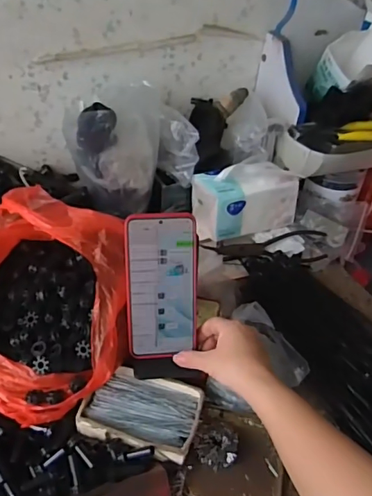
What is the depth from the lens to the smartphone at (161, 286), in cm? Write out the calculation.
Edges: (161, 213), (161, 358)
True span across the line of sight: about 16.1 cm
Span in the image = 358 - 213 = 145 px
Focal length: about 480 px
Distance = focal length * true span / span in the image = 480 * 16.1 / 145 = 53.3 cm
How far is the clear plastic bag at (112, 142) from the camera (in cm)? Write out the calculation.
Edges: (122, 84), (122, 217)
True span across the line of sight: about 19.8 cm
Span in the image = 217 - 84 = 133 px
Distance = focal length * true span / span in the image = 480 * 19.8 / 133 = 71.5 cm
